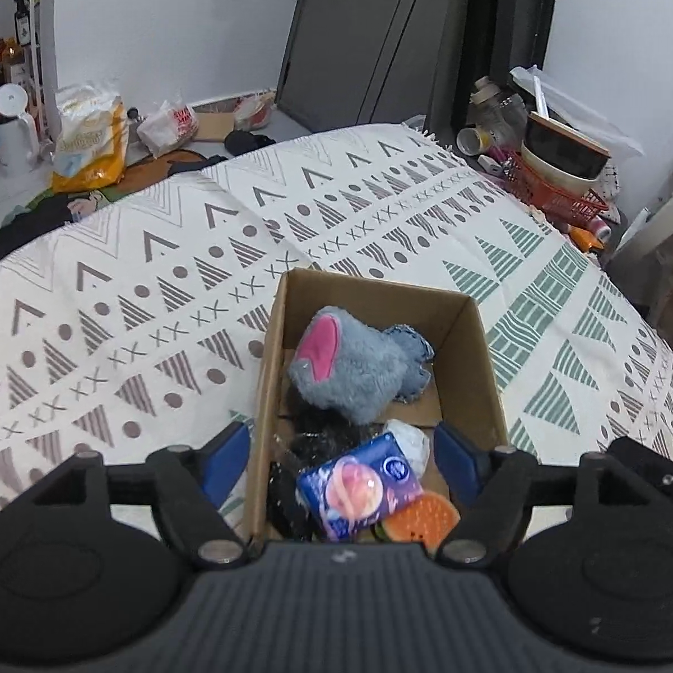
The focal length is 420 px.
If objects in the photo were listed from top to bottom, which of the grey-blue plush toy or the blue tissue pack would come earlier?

the grey-blue plush toy

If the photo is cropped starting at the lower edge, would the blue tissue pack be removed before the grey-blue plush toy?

yes

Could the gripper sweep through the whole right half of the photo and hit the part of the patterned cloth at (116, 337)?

no

